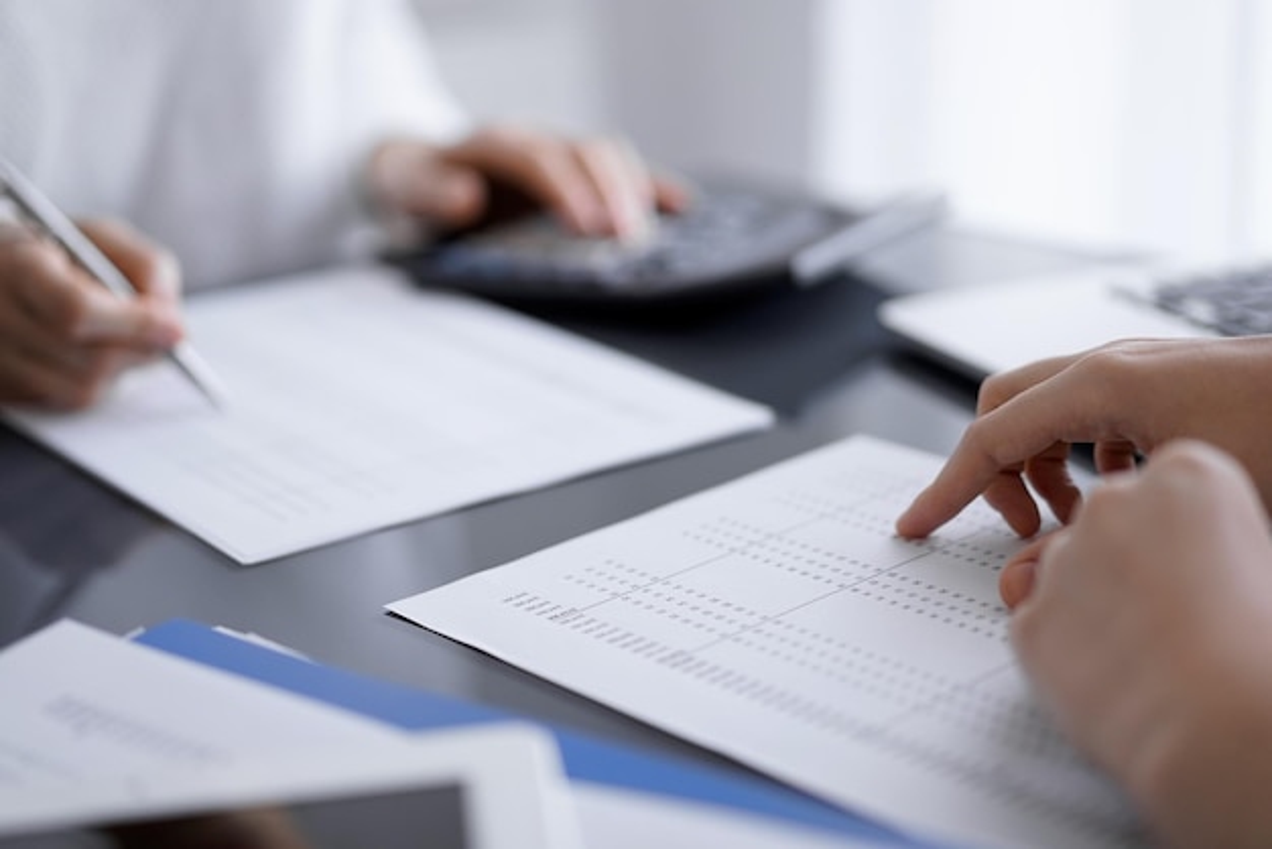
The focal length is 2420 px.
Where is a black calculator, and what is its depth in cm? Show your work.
Position in the image: (671, 248)
Endpoints: (395, 260), (939, 216)
Size in the image = √((939 - 395)² + (260 - 216)²) = 546 px
Real size ≈ 20.0 cm
Distance = focal length · real size / size in the image = 2420 · 20.0 / 546 = 88.6 cm
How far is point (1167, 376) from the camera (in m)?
0.635
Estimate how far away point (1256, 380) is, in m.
0.633
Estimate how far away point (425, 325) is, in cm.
85.2
